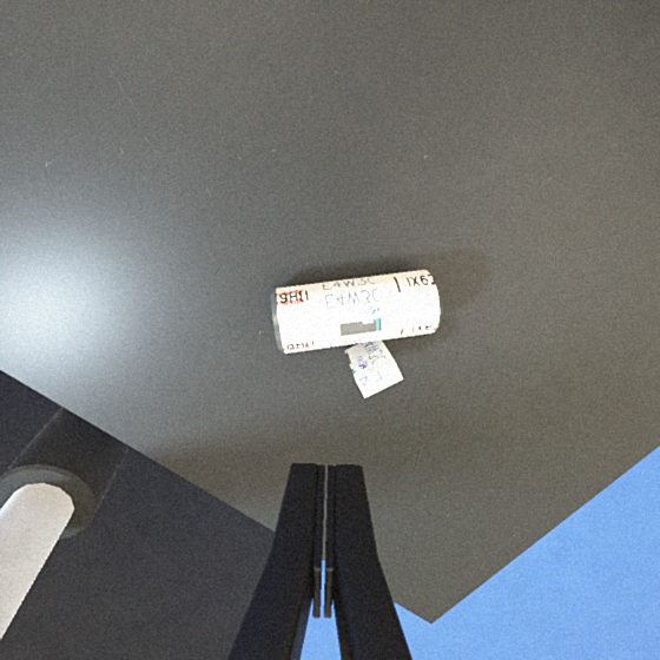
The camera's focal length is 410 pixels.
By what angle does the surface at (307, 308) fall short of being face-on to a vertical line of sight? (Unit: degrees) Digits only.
36
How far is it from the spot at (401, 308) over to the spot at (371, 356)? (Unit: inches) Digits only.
2.1
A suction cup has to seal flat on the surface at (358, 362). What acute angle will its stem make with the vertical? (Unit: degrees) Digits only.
90
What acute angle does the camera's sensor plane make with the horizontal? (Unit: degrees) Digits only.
23
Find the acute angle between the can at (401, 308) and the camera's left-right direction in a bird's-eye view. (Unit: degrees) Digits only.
5
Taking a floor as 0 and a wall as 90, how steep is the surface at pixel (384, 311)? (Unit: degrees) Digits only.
12
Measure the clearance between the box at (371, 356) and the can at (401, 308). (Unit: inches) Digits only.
0.3
